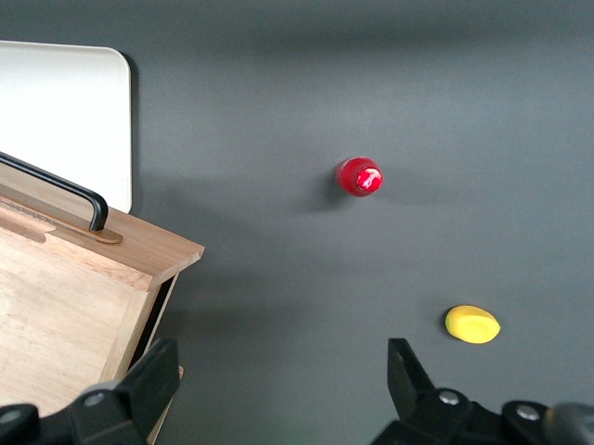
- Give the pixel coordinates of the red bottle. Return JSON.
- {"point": [358, 176]}
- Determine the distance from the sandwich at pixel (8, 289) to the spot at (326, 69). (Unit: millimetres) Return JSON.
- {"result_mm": null}
